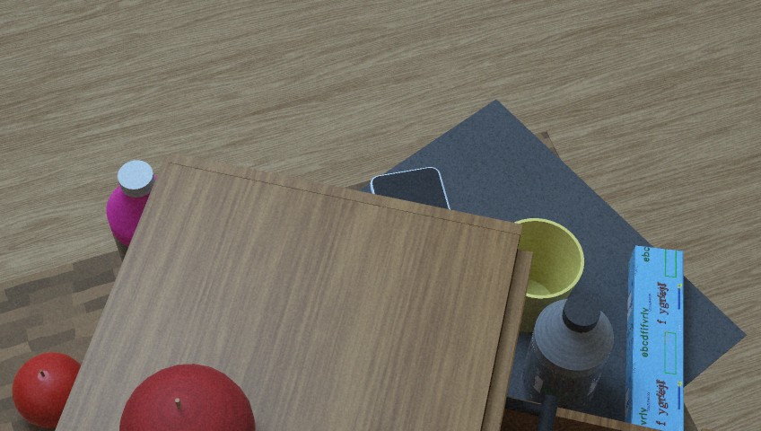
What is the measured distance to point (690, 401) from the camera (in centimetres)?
193.2

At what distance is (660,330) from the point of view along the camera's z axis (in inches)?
43.43

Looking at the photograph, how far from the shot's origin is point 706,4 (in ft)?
7.811

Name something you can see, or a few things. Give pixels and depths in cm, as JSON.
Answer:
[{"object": "bottle", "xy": [567, 352], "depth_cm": 100.0}]

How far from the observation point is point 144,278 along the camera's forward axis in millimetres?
782

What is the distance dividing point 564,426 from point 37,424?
460 millimetres

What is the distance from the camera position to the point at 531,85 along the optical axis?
2.267 meters

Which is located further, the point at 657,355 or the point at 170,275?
the point at 657,355

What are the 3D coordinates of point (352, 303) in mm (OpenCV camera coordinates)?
(-18, 57, 774)

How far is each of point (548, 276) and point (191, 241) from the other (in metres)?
0.453

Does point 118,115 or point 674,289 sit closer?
point 674,289

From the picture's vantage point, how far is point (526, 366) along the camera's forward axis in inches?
42.28

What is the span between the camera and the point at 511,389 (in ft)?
3.634

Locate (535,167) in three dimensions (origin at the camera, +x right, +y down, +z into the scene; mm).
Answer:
(160, -50, 1239)

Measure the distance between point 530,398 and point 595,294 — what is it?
0.135 m

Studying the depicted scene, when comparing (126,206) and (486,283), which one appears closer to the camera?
(486,283)

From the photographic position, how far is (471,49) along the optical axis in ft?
7.584

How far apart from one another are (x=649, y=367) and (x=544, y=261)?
13.9 centimetres
